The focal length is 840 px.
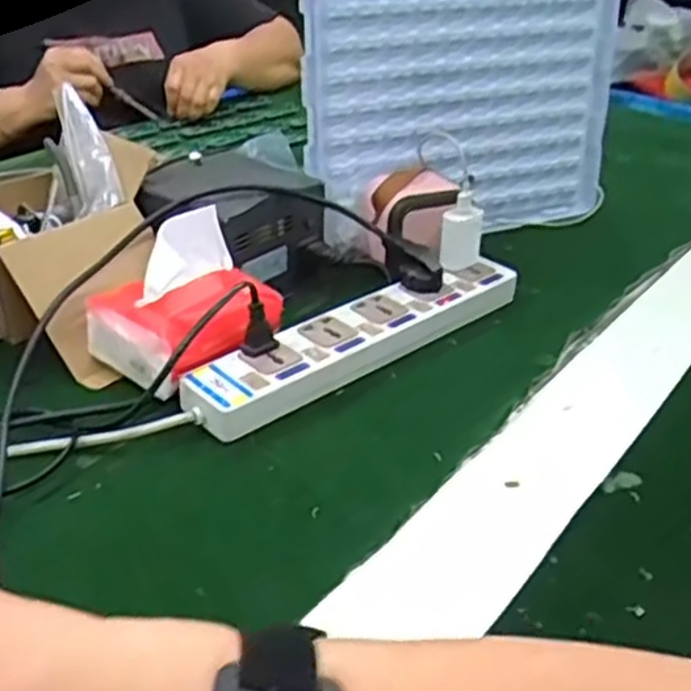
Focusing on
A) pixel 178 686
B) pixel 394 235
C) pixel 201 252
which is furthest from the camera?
pixel 394 235

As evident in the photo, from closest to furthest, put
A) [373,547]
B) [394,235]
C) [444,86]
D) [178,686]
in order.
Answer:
[178,686]
[373,547]
[394,235]
[444,86]

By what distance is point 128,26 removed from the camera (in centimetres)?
125.3

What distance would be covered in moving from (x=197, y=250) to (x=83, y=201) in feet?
0.568

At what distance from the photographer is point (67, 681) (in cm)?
21.9

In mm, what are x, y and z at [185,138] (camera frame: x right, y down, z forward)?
(-213, -275, 1113)

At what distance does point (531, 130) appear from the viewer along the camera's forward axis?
0.856 meters

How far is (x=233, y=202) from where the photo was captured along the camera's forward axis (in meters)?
0.667

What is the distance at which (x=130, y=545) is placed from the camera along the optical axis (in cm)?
48.7

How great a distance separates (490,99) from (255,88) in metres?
0.550

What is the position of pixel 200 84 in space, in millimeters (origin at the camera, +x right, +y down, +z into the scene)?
(-196, -351, 1127)

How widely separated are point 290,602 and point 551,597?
0.142 metres

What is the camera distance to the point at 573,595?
0.457 metres

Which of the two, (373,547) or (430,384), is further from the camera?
(430,384)

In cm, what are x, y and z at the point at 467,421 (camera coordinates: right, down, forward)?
(8.6, 5.4, 59.3)

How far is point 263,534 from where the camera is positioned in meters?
0.495

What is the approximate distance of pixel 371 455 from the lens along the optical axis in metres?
0.559

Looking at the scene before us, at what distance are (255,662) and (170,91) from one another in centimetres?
101.6

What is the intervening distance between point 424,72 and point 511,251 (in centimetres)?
18.8

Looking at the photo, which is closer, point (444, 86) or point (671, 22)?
point (444, 86)

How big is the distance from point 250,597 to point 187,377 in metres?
0.179

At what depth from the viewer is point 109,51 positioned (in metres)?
1.230

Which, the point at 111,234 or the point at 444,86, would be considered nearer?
the point at 111,234
